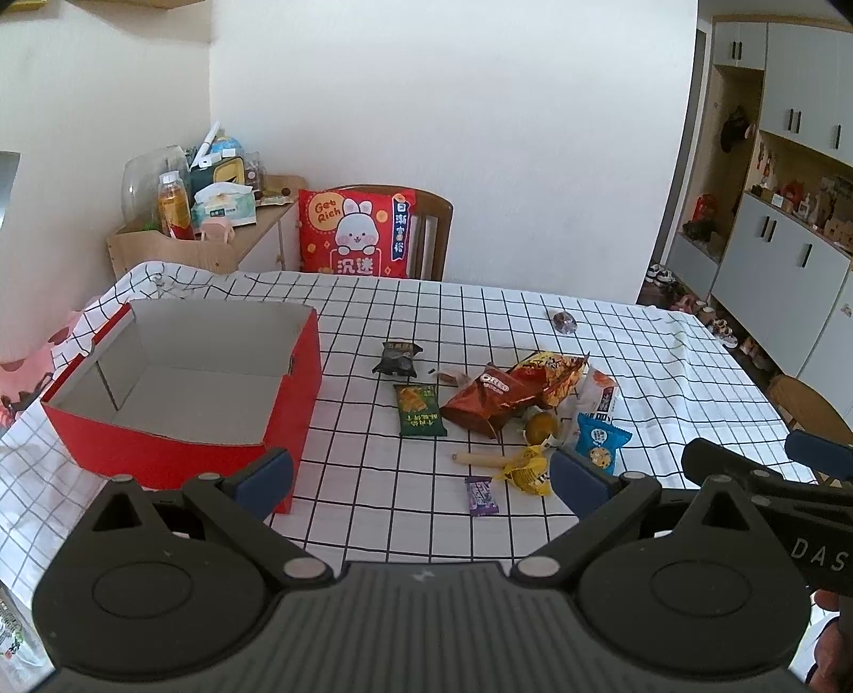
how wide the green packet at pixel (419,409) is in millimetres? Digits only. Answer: 48
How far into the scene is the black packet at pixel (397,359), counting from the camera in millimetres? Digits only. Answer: 509
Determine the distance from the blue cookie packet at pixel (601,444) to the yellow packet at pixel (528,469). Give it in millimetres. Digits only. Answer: 93
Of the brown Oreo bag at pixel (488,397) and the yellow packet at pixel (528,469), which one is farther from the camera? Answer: brown Oreo bag
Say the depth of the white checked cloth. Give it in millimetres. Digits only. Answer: 656
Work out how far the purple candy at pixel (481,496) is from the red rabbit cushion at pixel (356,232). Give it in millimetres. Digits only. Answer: 944
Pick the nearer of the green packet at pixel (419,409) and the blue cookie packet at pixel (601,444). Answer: blue cookie packet
